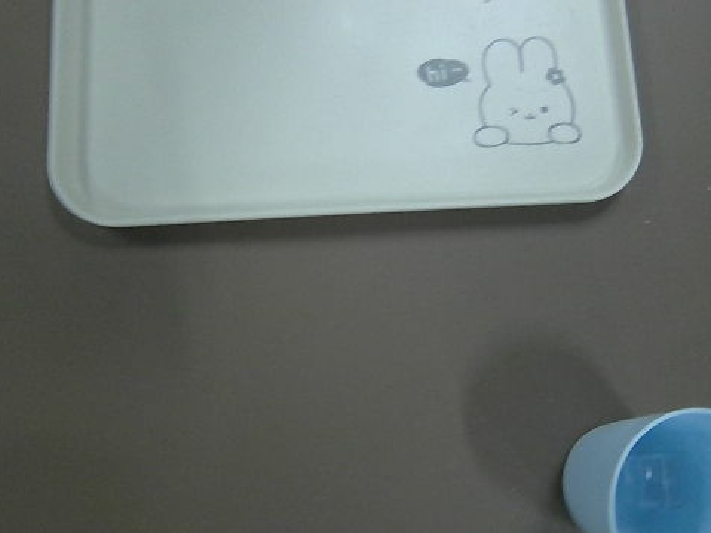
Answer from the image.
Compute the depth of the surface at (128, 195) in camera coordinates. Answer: roughly 0.346 metres
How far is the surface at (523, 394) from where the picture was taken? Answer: roughly 0.343 metres
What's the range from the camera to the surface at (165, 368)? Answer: roughly 0.334 metres
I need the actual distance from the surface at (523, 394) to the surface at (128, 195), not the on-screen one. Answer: roughly 0.220 metres
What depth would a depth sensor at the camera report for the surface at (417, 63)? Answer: roughly 0.369 metres
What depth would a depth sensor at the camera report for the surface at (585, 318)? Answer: roughly 0.352 metres
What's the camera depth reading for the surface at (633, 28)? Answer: roughly 0.383 metres
